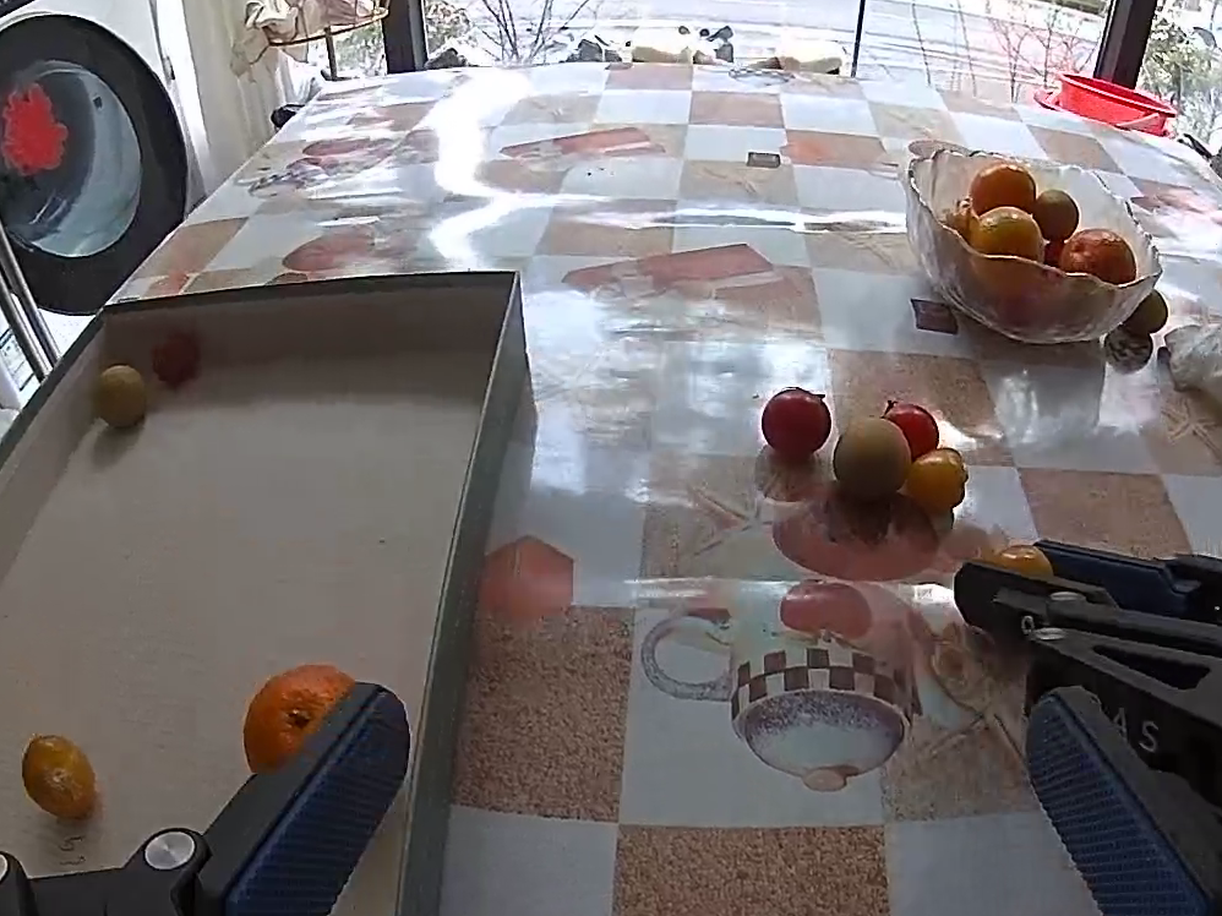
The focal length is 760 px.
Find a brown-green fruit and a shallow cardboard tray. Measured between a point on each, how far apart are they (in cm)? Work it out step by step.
Brown-green fruit: pixel (874, 457), depth: about 23.3 cm
Shallow cardboard tray: pixel (295, 506), depth: about 22.7 cm
Offset in the image plane: about 19.2 cm
Depth offset = 23.3 - 22.7 = 0.6 cm
Straight-line distance = sqrt(offset in the image plane^2 + depth offset^2) = sqrt(19.2^2 + 0.6^2) = 19.2 cm
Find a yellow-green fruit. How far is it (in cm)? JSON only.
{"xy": [119, 391], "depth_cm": 23.8}
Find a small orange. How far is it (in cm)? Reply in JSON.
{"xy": [295, 699], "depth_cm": 14.8}
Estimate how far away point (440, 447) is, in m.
0.250
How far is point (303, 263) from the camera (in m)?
0.340
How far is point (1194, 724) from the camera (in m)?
0.101
